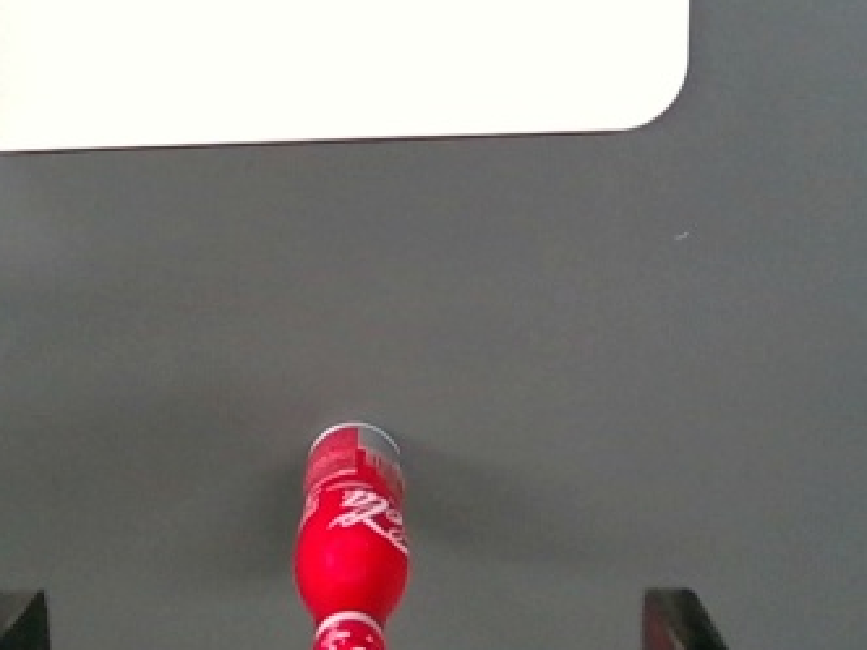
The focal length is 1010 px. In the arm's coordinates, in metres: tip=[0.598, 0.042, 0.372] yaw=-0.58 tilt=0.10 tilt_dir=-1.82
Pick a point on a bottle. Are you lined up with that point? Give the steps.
Bottle: pixel (348, 549)
Spot straight below the gripper: (358, 206)
Error right in the picture ≈ -0.007 m
Error up in the picture ≈ -0.131 m
Picture right, in the arm's axes = (cos(yaw), sin(yaw)) = (cos(-0.58), sin(-0.58)) = (0.836, -0.548)
Picture up, in the arm's axes = (-sin(yaw), cos(yaw)) = (0.548, 0.836)
Move = error right × picture right + error up × picture up = -0.007 × (0.836, -0.548) + (-0.131) × (0.548, 0.836) = (-0.078, -0.106) m
Goal = tip + move = (0.598, 0.042) + (-0.078, -0.106) = (0.520, -0.064) m
Distance to move = √((-0.078)² + (-0.106)²) = 0.132 m
Lined up (within 0.02 m)? 0.132 ≥ 0.02, so no
